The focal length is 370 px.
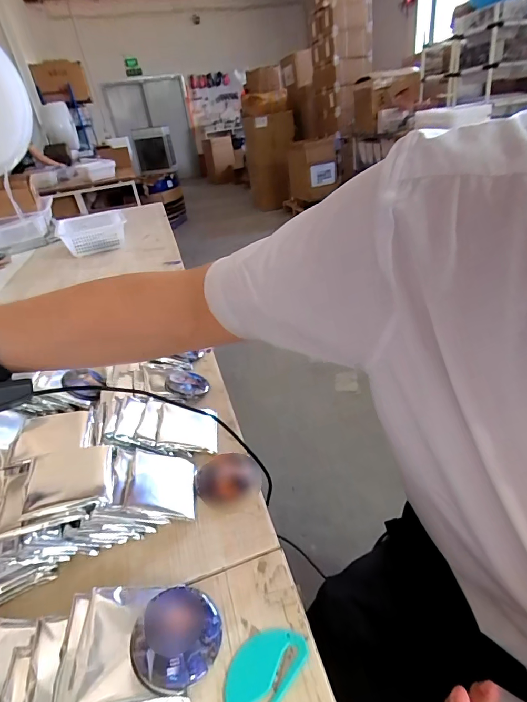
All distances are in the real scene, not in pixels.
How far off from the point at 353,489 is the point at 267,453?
1.046 feet

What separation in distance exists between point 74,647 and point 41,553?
0.113m

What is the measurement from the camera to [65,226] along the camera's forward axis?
4.844 ft

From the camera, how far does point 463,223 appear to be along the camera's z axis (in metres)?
0.225

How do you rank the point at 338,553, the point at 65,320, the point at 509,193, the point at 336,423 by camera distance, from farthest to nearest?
the point at 336,423
the point at 338,553
the point at 65,320
the point at 509,193

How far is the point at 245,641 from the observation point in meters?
0.327

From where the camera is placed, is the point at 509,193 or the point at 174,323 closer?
the point at 509,193

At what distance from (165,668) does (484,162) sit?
1.408 feet

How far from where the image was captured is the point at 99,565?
0.401m

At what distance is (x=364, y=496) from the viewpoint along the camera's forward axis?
123.6 centimetres

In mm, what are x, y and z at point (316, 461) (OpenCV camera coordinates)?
(194, 399, 1358)

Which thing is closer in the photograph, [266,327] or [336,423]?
[266,327]

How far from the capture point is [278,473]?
1318 mm

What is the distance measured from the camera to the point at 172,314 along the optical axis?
0.403 metres

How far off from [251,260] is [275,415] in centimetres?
114.2

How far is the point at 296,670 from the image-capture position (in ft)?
0.998

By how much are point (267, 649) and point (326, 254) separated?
1.087 feet

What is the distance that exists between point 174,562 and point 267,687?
0.141 meters

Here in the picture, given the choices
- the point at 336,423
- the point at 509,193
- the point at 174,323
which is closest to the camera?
the point at 509,193

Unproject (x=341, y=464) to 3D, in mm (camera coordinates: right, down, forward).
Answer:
(281, 402, 1336)

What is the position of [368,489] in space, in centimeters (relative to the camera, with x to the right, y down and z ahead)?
(35.4, 46.1, 125.2)

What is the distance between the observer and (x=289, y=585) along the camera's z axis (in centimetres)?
36.1

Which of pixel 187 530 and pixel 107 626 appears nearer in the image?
pixel 107 626
